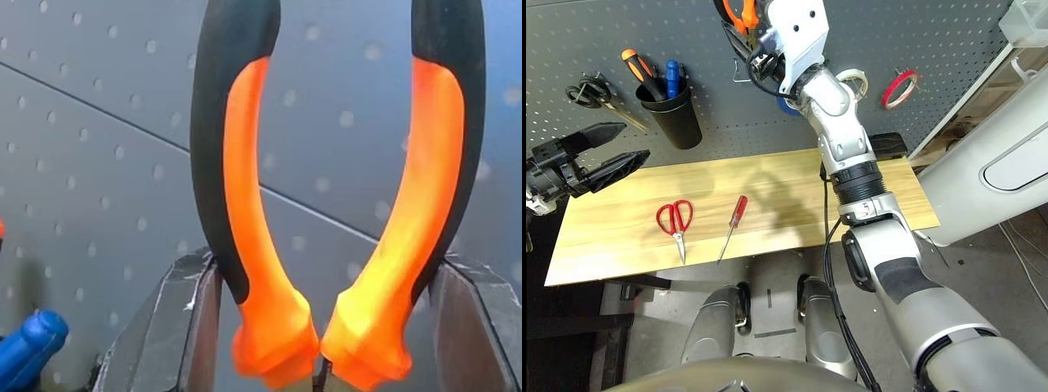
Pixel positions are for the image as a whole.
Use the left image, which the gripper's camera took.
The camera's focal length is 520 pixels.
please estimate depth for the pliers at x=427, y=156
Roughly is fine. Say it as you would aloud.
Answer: eleven centimetres
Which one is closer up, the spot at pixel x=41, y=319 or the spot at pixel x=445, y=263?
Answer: the spot at pixel x=445, y=263
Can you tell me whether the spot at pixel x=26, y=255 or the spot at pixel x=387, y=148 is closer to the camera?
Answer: the spot at pixel x=387, y=148
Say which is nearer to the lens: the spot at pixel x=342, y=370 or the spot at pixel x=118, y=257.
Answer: the spot at pixel x=342, y=370
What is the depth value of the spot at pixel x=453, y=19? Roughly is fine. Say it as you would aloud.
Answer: ten centimetres
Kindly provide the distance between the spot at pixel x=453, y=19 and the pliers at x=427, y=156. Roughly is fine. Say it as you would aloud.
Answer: three centimetres
